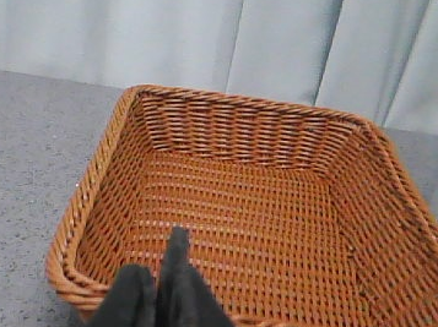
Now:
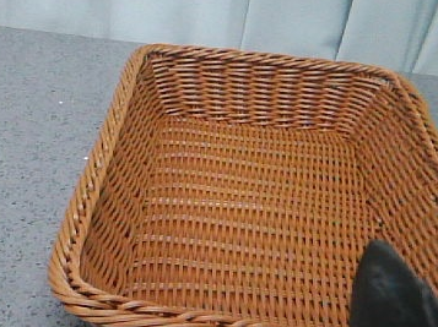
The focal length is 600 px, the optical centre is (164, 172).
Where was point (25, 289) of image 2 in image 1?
[17, 296]
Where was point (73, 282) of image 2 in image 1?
[68, 274]
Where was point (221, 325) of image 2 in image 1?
hidden
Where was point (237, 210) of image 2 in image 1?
[219, 233]
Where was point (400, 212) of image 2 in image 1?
[370, 239]
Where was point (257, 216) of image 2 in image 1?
[237, 239]
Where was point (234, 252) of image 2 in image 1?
[216, 269]
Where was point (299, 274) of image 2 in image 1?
[276, 291]
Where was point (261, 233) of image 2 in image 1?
[242, 254]
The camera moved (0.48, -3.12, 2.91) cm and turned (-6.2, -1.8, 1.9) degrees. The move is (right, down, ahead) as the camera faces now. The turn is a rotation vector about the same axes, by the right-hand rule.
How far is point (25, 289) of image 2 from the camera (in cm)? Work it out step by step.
In image 1: (17, 296)
Lens distortion: small
Corrected for the turn = (17, 296) rotated by (6.2, 1.8, -1.9) degrees = (42, 233)
Shift in y = 233 - 289 = -56 px
Pixels from centre = 233 - 172 = 61 px
Depth = (focal length · move down - pixels from centre · move ahead) / shift = (600 · (-3.12) - 61 · 2.91) / (-56) = (-1872 - 177.51) / (-56) = -2049.51 / (-56) = 36.6 cm
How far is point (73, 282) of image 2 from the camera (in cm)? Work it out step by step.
In image 1: (68, 274)
Lens distortion: small
Corrected for the turn = (68, 274) rotated by (6.2, 1.8, -1.9) degrees = (91, 211)
Shift in y = 211 - 282 = -71 px
Pixels from centre = 211 - 172 = 39 px
Depth = (focal length · move down - pixels from centre · move ahead) / shift = (600 · (-3.12) - 39 · 2.91) / (-71) = (-1872 - 113.49) / (-71) = -1985.49 / (-71) = 28.0 cm
